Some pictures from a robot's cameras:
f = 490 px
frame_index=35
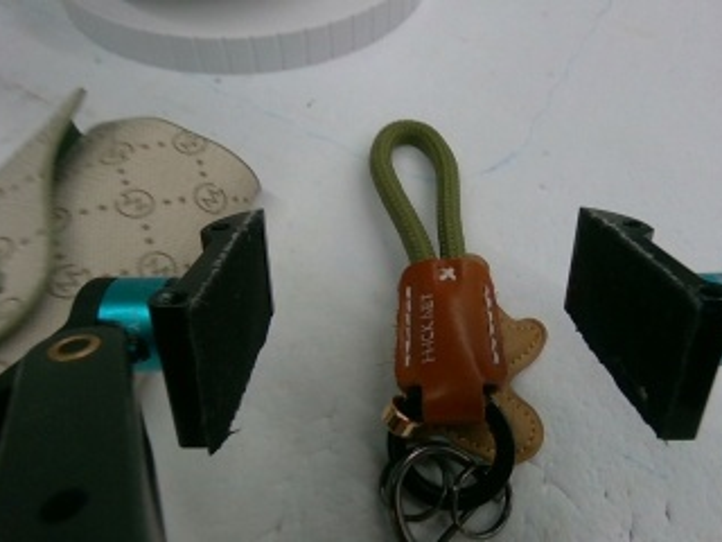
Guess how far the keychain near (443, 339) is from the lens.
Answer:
110 mm
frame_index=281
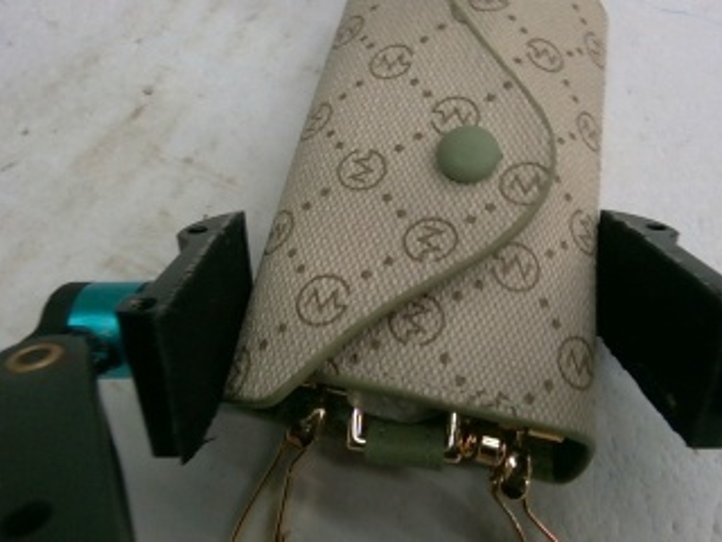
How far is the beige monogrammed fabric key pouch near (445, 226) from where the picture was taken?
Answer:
77 mm
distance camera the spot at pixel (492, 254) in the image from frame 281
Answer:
80 mm
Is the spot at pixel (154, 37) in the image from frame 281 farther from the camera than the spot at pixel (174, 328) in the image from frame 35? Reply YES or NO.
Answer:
YES
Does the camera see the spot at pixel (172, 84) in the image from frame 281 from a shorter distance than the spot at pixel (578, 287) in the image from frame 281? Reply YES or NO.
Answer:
NO
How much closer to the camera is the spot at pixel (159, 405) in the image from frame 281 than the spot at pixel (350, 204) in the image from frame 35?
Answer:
90 mm
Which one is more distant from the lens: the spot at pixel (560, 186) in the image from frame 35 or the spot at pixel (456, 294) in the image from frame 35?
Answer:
the spot at pixel (560, 186) in the image from frame 35
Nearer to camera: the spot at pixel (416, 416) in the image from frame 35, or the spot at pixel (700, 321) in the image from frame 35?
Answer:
the spot at pixel (700, 321) in the image from frame 35
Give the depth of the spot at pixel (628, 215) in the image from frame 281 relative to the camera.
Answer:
86 mm
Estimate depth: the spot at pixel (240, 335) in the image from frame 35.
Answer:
89 mm
